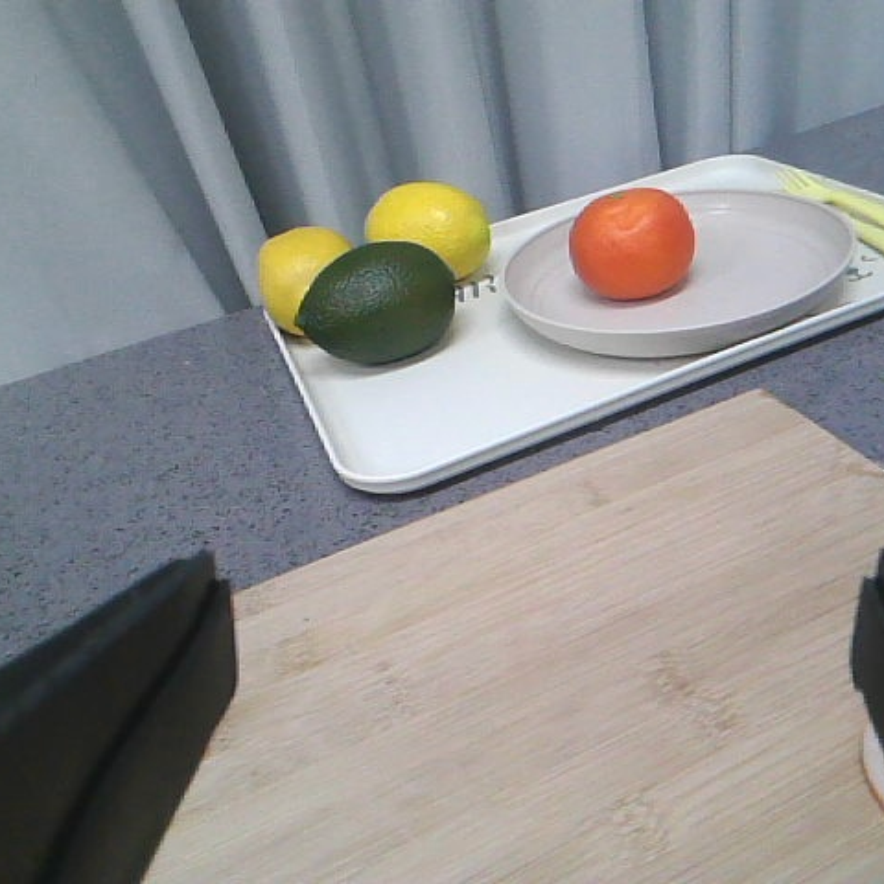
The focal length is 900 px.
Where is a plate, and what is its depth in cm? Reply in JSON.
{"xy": [774, 253], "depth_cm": 54.8}
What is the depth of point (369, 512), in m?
0.393
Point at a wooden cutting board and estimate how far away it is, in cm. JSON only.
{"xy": [579, 676], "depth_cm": 27.8}
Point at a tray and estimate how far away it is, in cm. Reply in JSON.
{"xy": [411, 424], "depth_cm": 44.6}
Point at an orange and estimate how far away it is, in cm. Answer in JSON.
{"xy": [632, 240], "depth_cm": 48.6}
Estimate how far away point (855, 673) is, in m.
0.106
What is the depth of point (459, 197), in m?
0.563
